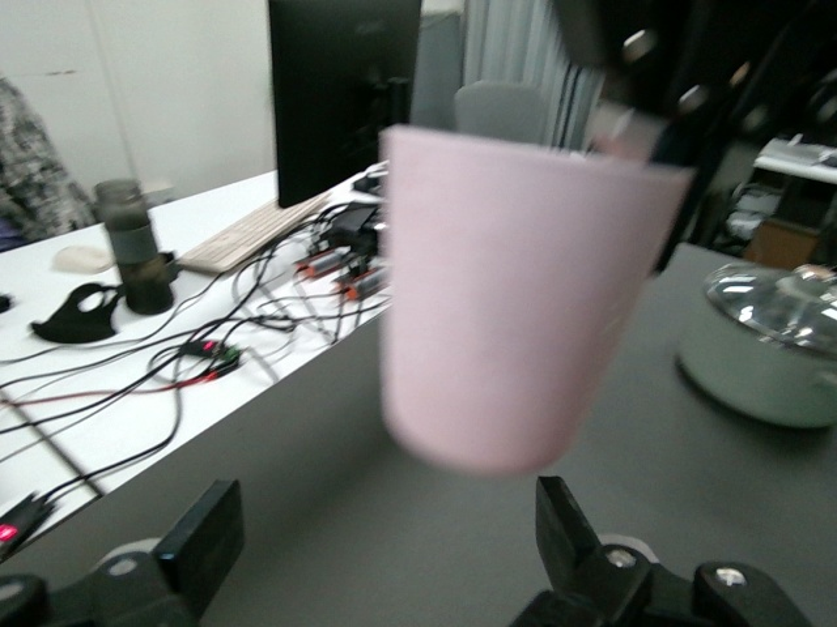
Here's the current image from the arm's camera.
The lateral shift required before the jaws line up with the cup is 38 mm to the right.
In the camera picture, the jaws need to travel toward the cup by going up.
